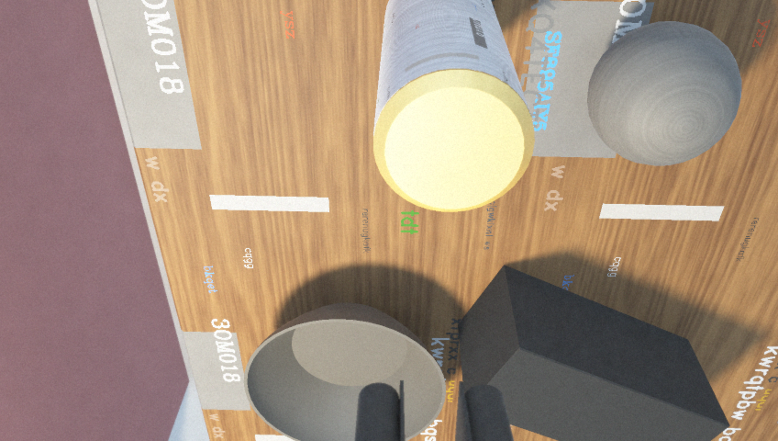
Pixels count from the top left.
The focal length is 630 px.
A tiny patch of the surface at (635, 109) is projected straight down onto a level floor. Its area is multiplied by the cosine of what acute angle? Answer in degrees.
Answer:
37
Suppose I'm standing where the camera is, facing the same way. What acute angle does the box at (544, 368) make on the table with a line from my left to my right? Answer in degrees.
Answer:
26
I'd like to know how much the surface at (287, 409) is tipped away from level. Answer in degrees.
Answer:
60
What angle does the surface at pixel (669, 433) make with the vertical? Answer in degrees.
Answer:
90
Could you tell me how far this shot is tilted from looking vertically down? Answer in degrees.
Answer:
36
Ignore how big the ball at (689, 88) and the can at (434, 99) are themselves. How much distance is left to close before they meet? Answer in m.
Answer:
0.048
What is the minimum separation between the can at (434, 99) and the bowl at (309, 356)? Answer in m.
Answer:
0.145
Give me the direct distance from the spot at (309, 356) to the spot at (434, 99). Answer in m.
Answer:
0.300
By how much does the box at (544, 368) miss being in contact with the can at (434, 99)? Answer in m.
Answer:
0.138
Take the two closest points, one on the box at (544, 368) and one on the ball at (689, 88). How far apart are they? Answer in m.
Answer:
0.111
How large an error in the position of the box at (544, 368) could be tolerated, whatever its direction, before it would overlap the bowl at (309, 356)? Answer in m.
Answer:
0.012
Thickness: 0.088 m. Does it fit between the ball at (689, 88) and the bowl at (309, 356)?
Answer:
yes
